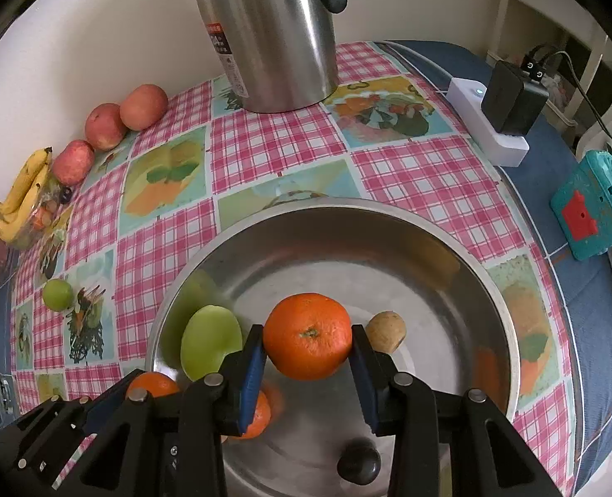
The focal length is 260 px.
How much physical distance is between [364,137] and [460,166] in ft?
0.297

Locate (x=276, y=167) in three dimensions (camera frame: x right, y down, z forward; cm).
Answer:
(-2.5, -6.9, 21.0)

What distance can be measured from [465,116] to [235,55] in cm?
23.6

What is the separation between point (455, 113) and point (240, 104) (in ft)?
0.819

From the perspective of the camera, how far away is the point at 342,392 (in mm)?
139

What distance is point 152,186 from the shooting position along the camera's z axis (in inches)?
9.07

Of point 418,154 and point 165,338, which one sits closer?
point 165,338

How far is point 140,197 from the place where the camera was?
228 millimetres

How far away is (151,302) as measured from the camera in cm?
18.1

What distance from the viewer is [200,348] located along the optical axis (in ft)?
0.421

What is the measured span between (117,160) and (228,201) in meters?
0.229

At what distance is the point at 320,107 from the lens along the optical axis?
24.0cm

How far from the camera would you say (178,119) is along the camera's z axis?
0.280m

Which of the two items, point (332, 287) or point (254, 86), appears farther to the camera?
point (254, 86)

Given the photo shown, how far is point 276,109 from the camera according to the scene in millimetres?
241

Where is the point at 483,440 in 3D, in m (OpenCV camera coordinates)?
(0.049, 0.051, 0.041)

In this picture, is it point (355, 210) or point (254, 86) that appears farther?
point (254, 86)

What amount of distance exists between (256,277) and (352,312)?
69 millimetres

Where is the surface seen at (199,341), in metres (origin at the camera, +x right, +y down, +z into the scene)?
(-0.061, 0.053, 0.130)

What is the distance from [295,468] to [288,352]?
107 mm

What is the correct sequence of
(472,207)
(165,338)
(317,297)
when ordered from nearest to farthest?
(317,297) → (165,338) → (472,207)

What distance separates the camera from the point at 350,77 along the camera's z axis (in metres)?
0.259

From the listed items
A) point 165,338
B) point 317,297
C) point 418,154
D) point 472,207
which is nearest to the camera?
point 317,297
